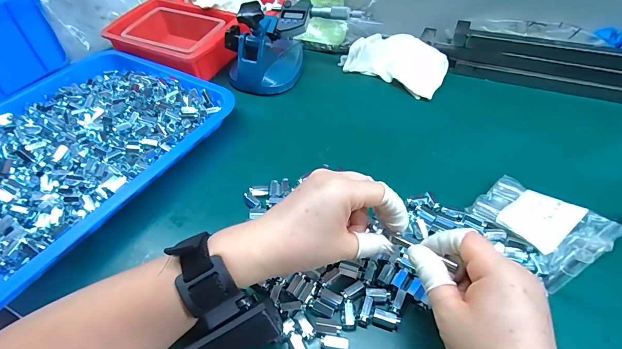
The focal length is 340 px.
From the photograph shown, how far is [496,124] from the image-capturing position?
0.458 metres

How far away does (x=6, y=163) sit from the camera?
0.365m

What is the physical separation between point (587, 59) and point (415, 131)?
258 millimetres

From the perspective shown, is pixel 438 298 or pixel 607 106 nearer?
pixel 438 298

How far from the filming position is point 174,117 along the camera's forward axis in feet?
1.426

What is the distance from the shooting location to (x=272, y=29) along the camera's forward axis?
0.486 metres

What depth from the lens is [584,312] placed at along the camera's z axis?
0.296 meters

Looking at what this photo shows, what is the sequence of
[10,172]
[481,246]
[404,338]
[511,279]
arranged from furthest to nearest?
[10,172]
[404,338]
[481,246]
[511,279]

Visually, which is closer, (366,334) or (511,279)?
(511,279)

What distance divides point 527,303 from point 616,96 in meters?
0.443

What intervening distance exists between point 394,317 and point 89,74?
0.559m

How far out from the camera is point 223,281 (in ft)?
0.756

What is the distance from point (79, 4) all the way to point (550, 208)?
79.6cm

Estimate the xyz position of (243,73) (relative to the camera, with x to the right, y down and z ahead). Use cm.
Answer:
(-10.2, -15.0, 49.3)

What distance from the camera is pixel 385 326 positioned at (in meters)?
0.287

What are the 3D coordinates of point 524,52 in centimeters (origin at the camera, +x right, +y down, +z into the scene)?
(30.4, -17.6, 50.1)

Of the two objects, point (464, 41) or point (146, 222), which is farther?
point (464, 41)

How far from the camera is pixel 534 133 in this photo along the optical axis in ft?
1.448

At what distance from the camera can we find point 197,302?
226mm

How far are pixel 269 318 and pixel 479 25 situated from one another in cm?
52.0

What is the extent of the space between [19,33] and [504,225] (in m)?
0.707

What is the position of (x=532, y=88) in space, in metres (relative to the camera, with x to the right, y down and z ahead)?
(0.324, -0.126, 0.514)

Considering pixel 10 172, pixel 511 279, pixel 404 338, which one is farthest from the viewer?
pixel 10 172
